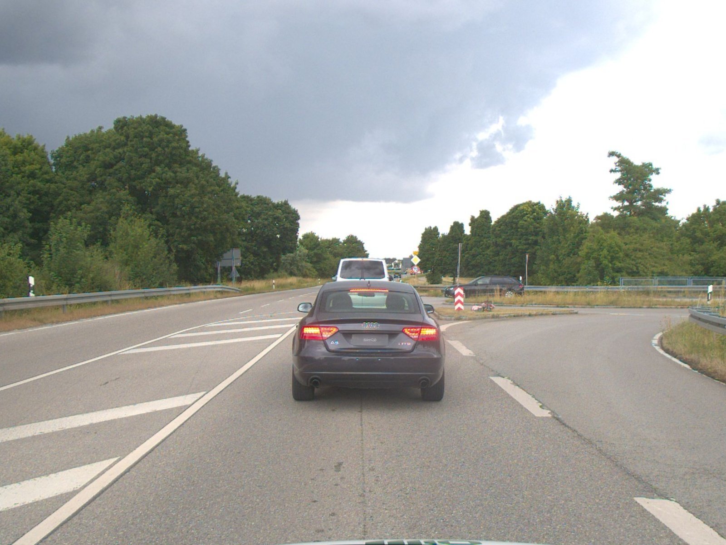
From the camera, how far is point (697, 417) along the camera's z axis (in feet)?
25.8

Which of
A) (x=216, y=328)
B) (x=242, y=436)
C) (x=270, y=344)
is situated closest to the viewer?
(x=242, y=436)

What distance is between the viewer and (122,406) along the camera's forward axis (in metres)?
8.42

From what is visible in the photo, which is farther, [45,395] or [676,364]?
[676,364]

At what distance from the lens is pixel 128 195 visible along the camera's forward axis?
48.6m

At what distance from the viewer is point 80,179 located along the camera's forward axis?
52.1m

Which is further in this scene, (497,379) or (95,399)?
(497,379)

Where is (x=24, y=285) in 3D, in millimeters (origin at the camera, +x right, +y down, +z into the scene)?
(-11663, 430, 25627)

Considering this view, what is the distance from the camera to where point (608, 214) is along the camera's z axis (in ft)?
181

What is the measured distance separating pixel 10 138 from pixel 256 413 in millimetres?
52669

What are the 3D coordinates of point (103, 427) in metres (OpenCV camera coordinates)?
(-2.56, 1.45, 7.32)

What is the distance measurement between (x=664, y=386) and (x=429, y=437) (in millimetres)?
4846

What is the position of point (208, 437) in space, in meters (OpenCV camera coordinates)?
(-1.44, 1.46, 6.88)

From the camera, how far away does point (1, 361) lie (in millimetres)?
12499

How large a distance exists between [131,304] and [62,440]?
23.9 meters

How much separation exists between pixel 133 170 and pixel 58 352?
3848 centimetres

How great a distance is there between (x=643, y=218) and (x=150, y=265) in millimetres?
34879

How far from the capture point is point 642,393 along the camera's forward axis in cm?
961

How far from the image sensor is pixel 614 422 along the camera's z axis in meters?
7.57

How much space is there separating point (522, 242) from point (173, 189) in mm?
40226

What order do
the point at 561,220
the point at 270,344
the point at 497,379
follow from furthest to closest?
the point at 561,220 → the point at 270,344 → the point at 497,379

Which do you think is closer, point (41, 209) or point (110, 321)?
point (110, 321)

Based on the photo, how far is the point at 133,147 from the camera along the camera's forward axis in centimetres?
5114
